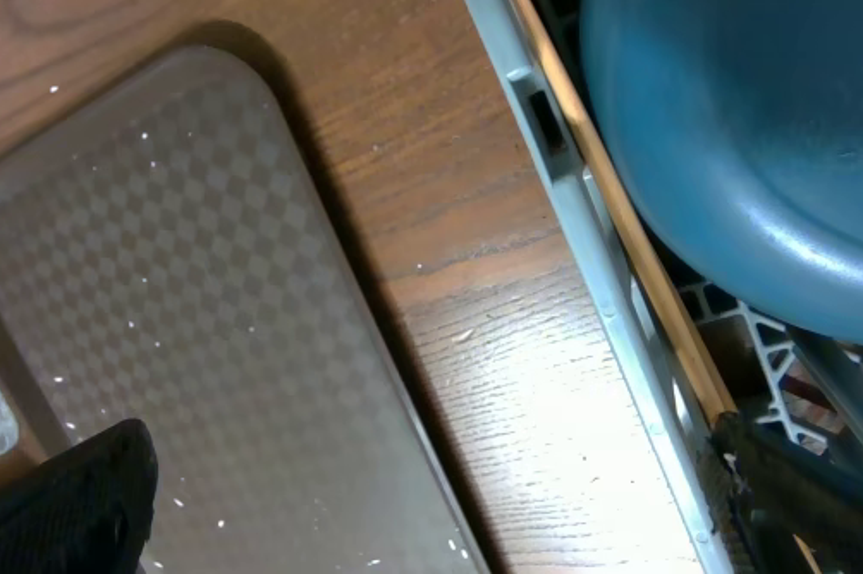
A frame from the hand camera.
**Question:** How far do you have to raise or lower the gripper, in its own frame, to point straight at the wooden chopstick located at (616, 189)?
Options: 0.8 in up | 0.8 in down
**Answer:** 0.8 in up

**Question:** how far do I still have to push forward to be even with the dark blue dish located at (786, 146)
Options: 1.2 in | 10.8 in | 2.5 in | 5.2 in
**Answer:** 2.5 in

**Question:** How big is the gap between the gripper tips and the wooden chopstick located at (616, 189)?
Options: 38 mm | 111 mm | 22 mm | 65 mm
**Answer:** 111 mm

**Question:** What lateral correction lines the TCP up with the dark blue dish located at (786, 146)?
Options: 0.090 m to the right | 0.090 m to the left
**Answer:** 0.090 m to the right

